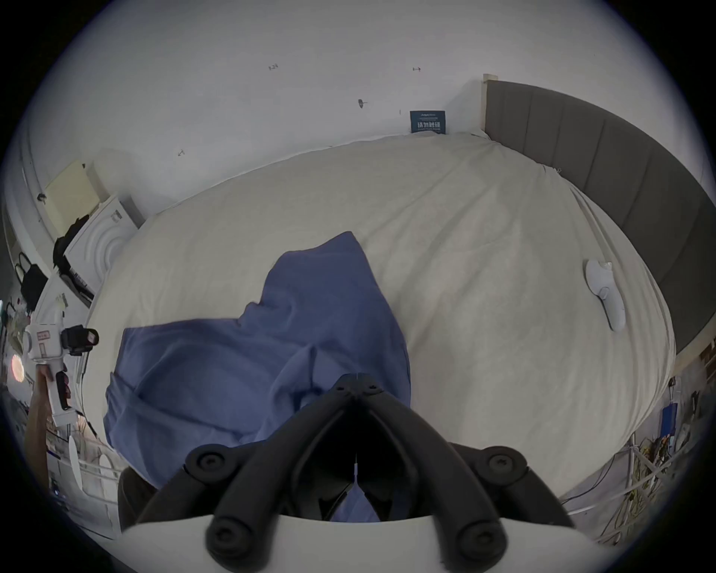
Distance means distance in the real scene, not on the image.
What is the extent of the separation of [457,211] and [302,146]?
34.03 inches

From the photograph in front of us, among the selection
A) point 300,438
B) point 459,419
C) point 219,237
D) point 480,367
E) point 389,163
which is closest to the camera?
point 300,438

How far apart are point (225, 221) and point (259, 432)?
0.533 meters

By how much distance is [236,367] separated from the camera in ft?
0.778

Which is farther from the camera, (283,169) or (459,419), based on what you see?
(283,169)

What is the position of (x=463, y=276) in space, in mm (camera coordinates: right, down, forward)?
(146, -15, 271)

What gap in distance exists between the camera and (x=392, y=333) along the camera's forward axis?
0.763 ft

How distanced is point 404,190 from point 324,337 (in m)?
0.352

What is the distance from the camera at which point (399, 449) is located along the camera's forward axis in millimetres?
53

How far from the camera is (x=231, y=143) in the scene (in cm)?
77.7

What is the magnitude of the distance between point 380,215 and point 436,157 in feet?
1.154

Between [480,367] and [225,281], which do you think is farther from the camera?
[225,281]

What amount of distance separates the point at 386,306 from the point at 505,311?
158mm

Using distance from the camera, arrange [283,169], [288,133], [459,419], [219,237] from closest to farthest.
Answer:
[459,419] < [219,237] < [283,169] < [288,133]

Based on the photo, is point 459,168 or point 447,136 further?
point 447,136

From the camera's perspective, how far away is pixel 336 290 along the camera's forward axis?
0.273 meters

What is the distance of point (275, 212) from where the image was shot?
46.2 centimetres

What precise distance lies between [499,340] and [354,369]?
0.174m

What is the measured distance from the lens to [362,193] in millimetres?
442

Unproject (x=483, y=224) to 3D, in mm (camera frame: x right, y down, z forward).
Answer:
(222, -109, 321)

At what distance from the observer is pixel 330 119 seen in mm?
765

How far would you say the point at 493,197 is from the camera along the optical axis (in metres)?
0.363

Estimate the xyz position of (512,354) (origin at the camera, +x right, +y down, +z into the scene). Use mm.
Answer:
(180, 80, 197)
